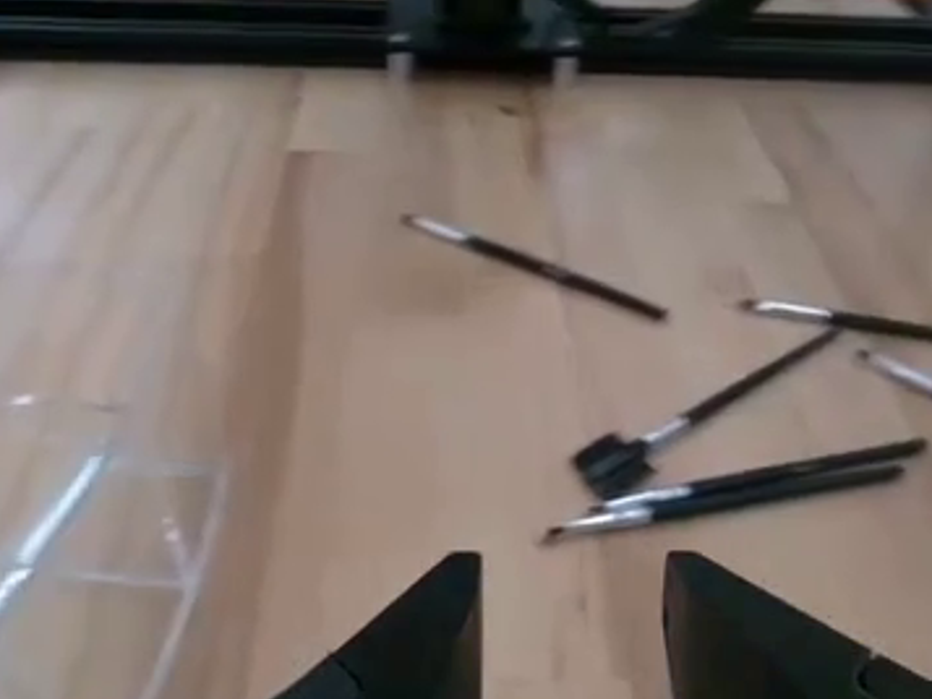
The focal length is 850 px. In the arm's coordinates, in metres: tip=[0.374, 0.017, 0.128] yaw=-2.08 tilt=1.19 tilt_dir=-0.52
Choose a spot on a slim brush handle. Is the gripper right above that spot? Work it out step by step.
Slim brush handle: at (716, 402)
Spot straight below the gripper: below the picture
Gap right in the picture ≈ 0.080 m
Gap up in the picture ≈ 0.196 m
Picture right, in the arm's axes = (cos(yaw), sin(yaw)) = (cos(-2.08), sin(-2.08)) = (-0.487, -0.873)
Picture up, in the arm's axes = (-sin(yaw), cos(yaw)) = (0.873, -0.487)
Move = gap right × picture right + gap up × picture up = 0.080 × (-0.487, -0.873) + 0.196 × (0.873, -0.487) = (0.132, -0.165) m
New position = tip + move = (0.374, 0.017) + (0.132, -0.165) = (0.506, -0.148) m
Distance to move = √(0.132² + (-0.165)²) = 0.211 m
Lined up (within 0.02 m)? 0.211 ≥ 0.02, so no
